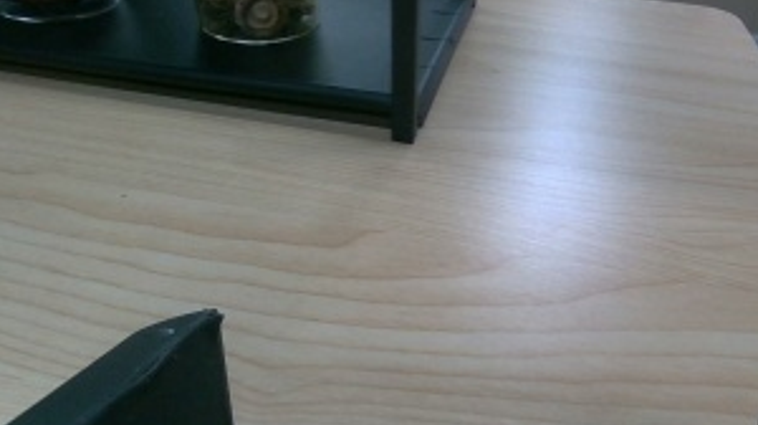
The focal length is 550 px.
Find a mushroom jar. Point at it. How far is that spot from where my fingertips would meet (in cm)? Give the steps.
Where the fingertips would meet: at (492, 322), depth ≈ 11.2 cm
Mushroom jar: at (251, 16), depth ≈ 28.0 cm
Ahead = object depth - fingertip depth = 28.0 - 11.2 = 16.8 cm
Right of the fingertips ≈ -11.0 cm
Down from the fingertips ≈ -14.7 cm
Total distance = √(ahead² + right² + down²) = √(16.8² + (-11.0)² + (-14.7)²) = 24.9 cm
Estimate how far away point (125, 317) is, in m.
0.161
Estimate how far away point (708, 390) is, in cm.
15.8
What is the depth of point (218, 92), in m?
0.258
